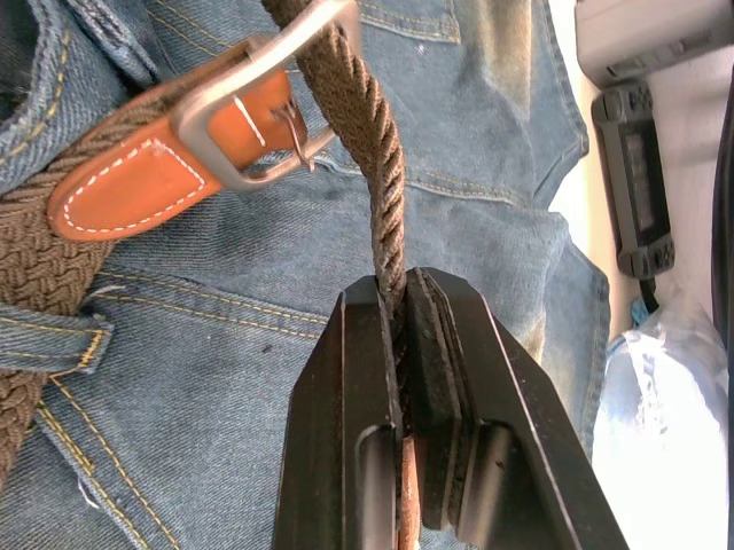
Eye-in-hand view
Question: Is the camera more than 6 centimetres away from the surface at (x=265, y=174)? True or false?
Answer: True.

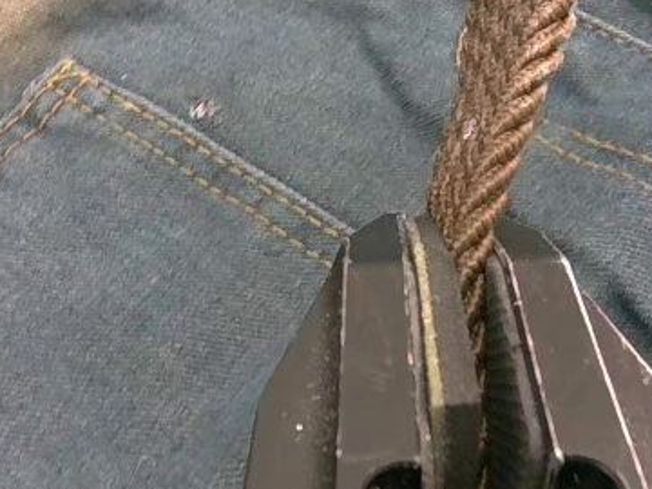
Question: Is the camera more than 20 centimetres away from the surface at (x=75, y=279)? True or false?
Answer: False.

